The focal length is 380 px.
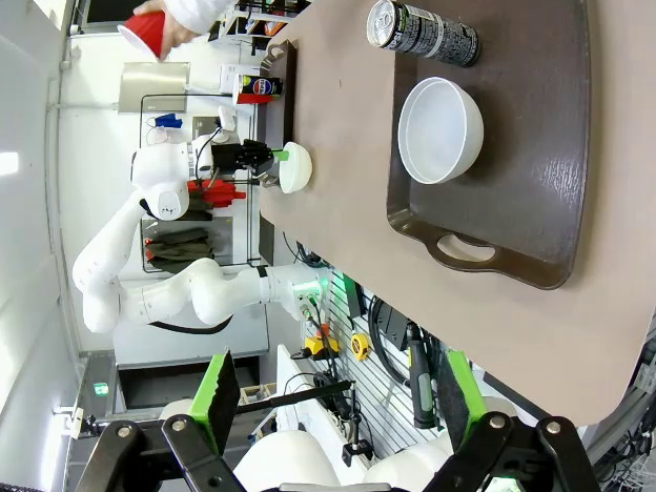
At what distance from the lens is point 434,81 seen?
369 mm

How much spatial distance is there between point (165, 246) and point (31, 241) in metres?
1.566

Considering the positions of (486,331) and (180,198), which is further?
(180,198)

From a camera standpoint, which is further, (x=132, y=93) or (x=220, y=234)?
(x=220, y=234)

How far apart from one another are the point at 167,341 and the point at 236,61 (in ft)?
11.469

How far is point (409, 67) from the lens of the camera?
1.528 feet

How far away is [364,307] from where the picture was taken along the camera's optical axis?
0.949 m

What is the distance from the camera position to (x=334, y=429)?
1.028m

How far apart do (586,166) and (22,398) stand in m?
3.895

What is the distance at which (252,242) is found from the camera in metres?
4.552

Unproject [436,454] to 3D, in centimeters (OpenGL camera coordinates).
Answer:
(15.1, -28.8, -45.7)

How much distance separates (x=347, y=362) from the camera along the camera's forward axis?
1040 mm

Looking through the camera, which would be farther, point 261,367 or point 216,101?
point 261,367

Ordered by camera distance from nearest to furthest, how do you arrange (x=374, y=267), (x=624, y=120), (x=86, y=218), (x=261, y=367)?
(x=624, y=120)
(x=374, y=267)
(x=86, y=218)
(x=261, y=367)

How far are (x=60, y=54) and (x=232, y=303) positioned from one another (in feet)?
12.630

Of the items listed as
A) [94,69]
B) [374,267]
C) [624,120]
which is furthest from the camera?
[94,69]

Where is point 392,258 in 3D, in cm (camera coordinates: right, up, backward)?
(9.6, -1.8, -55.8)

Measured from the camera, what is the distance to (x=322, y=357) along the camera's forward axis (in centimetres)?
107.8

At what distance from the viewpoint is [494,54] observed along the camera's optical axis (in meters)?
0.340

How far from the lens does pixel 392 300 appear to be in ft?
1.846

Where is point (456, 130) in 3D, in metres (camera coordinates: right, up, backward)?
(0.146, 0.131, -0.403)

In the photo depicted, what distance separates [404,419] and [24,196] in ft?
11.937

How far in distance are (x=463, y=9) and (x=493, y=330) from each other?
36.9 centimetres
